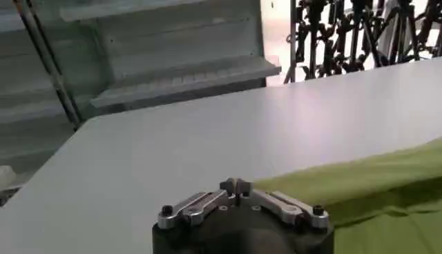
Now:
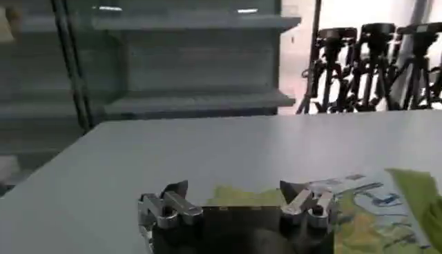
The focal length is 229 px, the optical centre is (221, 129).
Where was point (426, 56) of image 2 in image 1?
[411, 3]
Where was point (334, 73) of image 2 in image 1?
[318, 34]
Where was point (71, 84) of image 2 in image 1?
[52, 82]
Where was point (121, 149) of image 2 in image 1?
[111, 144]
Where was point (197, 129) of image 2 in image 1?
[183, 113]
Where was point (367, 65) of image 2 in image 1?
[352, 21]
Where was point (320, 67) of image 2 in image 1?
[303, 30]
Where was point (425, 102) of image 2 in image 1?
[412, 52]
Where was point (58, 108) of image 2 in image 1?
[45, 108]
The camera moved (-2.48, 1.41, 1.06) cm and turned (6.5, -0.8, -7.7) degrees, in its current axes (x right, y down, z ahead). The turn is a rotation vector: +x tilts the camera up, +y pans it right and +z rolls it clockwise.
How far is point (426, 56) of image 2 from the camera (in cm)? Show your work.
In image 1: (411, 3)
Lens distortion: small
With the camera's turn undone = (411, 3) rotated by (-6.5, 0.8, 7.7) degrees = (420, 59)
Shift in x = 420 - 426 = -6 px, too small to triangulate
Depth ~ 126.6 cm
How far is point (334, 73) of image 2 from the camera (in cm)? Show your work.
In image 1: (318, 34)
Lens distortion: small
With the camera's turn undone = (318, 34) rotated by (-6.5, 0.8, 7.7) degrees = (328, 76)
Shift in x = 328 - 334 = -6 px, too small to triangulate
Depth ~ 123.3 cm
